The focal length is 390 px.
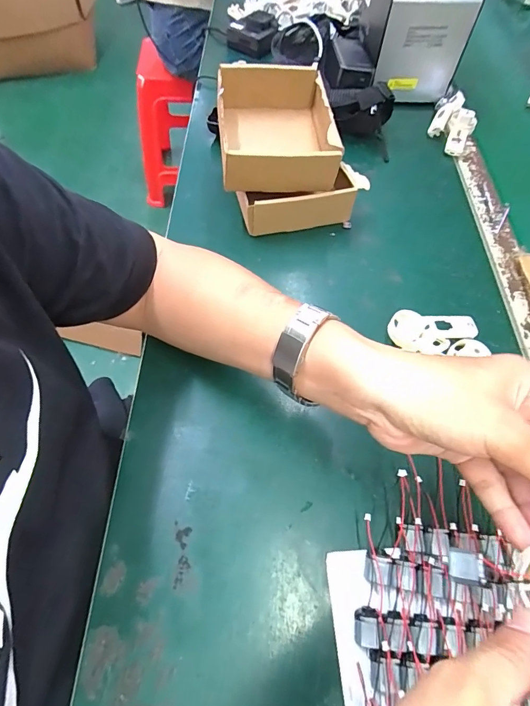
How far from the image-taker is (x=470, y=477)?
25.7 centimetres

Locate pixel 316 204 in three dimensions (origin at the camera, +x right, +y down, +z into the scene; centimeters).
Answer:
(6.0, -17.9, 46.5)

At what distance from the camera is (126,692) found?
0.29m

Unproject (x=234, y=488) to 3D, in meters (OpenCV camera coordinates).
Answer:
(-0.027, 0.119, 0.353)

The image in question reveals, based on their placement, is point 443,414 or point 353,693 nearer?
point 443,414

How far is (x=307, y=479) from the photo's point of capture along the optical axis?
1.174ft

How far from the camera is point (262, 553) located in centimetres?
32.9

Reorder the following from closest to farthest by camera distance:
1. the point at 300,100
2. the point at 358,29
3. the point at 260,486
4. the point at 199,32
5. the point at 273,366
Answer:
the point at 273,366
the point at 260,486
the point at 300,100
the point at 358,29
the point at 199,32

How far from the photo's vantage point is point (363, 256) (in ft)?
1.58

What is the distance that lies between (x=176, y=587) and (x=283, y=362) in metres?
0.20

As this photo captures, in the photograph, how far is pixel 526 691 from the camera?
174mm

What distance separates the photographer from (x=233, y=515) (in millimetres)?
343

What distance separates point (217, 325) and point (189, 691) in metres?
0.26

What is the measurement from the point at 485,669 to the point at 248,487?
0.21m

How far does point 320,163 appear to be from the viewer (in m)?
0.43

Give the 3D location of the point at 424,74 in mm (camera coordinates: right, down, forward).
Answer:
(244, -430, 595)

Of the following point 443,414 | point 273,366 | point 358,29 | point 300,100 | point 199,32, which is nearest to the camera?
point 443,414

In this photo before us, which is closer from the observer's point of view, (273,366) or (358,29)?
(273,366)

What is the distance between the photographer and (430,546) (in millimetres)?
322

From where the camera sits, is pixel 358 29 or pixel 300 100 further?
pixel 358 29

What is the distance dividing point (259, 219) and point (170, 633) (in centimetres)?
41.0

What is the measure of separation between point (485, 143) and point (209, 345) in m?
0.61

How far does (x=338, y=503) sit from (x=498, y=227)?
41.0 centimetres
